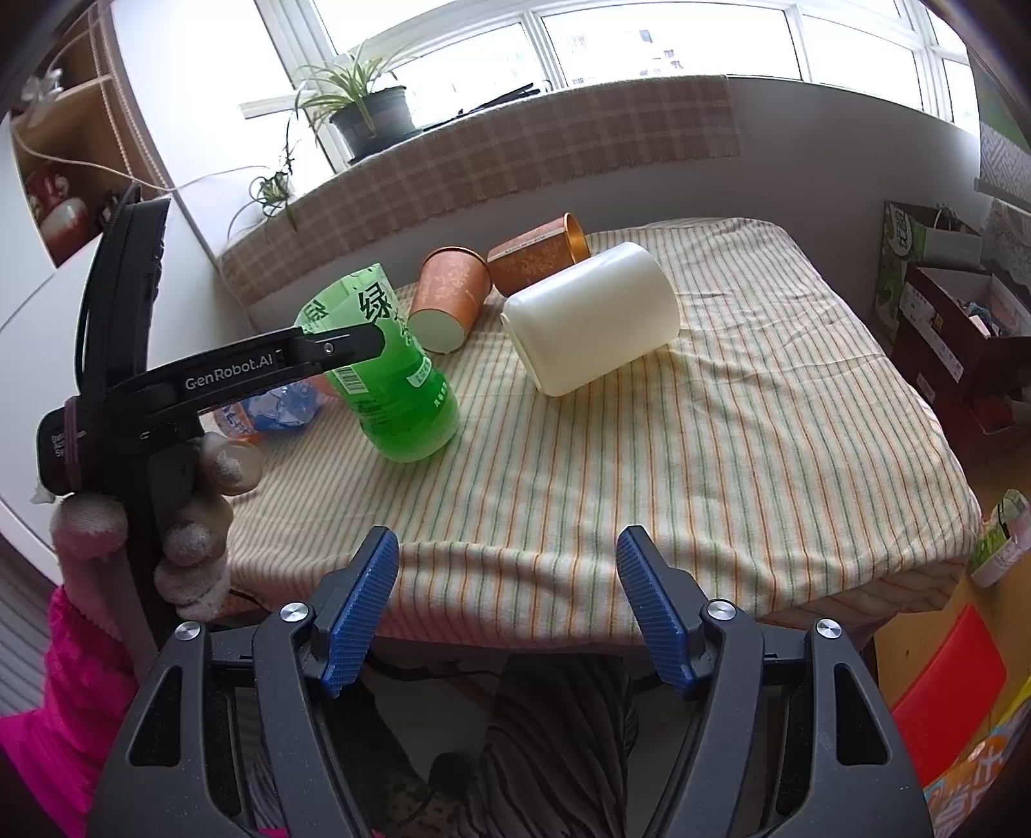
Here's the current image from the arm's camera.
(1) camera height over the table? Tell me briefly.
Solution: The camera is at 0.169m.
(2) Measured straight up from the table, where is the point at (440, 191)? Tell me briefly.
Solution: Its height is 0.095m.
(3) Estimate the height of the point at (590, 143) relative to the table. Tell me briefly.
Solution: Its height is 0.103m.
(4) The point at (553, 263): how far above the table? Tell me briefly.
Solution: It's 0.036m up.
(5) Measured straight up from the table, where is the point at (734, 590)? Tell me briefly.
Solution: Its height is 0.000m.
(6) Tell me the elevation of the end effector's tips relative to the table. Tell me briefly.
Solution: I'd estimate 0.057m.
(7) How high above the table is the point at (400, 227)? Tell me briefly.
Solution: It's 0.064m up.
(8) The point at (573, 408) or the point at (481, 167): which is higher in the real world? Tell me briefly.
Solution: The point at (481, 167) is higher.
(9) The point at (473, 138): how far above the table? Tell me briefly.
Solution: It's 0.154m up.
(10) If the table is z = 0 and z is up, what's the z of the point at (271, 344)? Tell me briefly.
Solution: It's 0.135m up.
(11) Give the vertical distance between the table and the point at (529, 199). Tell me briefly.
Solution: Its height is 0.042m.
